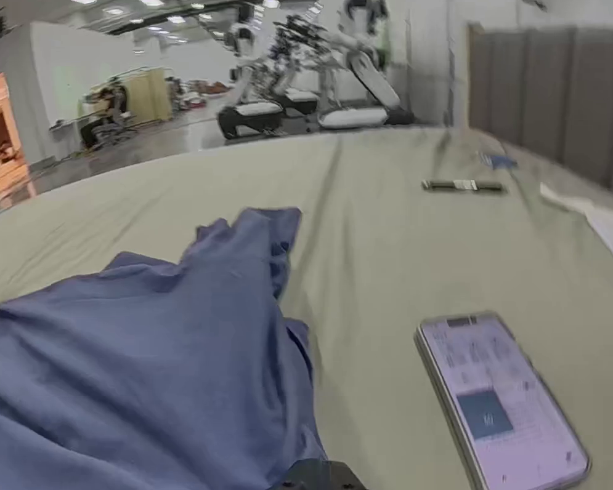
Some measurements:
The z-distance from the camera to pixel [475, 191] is 530 millimeters.
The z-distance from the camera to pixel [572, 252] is 350 millimeters.
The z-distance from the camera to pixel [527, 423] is 163 millimeters.
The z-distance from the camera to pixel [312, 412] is 193 millimeters.
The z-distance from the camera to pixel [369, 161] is 720 millimeters.
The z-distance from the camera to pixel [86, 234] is 544 millimeters.
